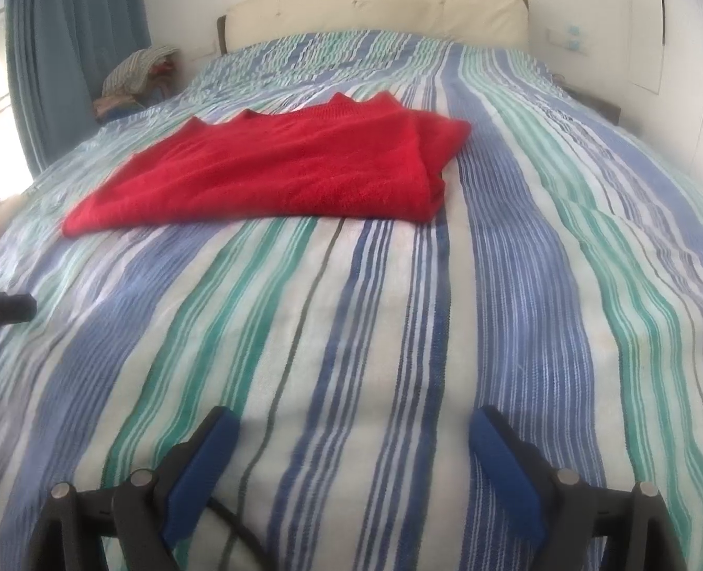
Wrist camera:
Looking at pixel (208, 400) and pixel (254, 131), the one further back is pixel (254, 131).
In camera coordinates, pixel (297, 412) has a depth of ten centimetres.
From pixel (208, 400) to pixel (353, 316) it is six centimetres.
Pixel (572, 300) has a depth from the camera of twelve centimetres.
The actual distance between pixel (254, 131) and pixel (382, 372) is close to thirty-three centimetres.
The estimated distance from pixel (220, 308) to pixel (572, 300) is sixteen centimetres.
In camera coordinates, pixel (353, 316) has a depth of thirteen centimetres.
